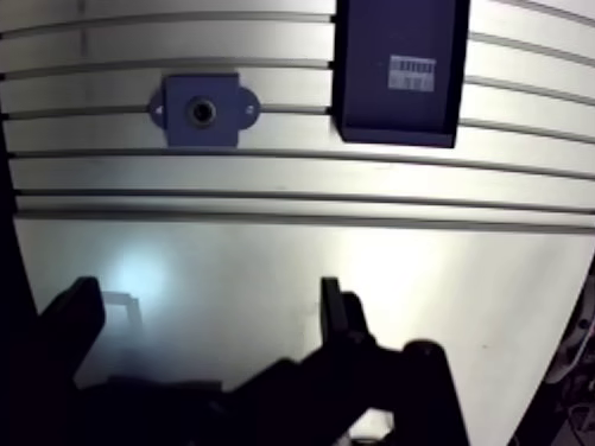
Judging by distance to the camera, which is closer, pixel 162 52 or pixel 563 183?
pixel 162 52

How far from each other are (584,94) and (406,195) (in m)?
0.269

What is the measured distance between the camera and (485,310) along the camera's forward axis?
1.922 ft

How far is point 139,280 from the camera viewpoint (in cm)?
54.7

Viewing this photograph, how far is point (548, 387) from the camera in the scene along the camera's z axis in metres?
1.910

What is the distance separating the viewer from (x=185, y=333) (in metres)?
0.585

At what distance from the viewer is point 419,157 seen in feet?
1.665

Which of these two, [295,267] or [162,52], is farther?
[295,267]

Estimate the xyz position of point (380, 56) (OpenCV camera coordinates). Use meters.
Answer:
(0.087, -0.174, 0.446)

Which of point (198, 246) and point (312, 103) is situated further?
point (198, 246)

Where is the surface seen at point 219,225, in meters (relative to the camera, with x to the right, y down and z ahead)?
(-0.090, 0.003, 0.519)

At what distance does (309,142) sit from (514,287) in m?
0.344

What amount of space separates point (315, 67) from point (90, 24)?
25.2 centimetres

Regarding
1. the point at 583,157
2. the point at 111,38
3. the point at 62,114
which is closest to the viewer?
the point at 111,38

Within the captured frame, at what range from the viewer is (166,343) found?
59.2 centimetres

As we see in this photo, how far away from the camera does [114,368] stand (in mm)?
611

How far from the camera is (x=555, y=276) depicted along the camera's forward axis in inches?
22.31

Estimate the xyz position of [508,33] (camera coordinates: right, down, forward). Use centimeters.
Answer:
(23.7, -21.3, 43.9)

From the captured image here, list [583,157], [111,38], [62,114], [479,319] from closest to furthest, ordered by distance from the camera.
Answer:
[111,38] → [62,114] → [583,157] → [479,319]

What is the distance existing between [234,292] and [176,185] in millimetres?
151

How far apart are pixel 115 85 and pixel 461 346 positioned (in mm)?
570

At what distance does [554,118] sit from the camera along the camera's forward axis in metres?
0.482

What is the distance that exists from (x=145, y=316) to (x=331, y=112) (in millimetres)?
351
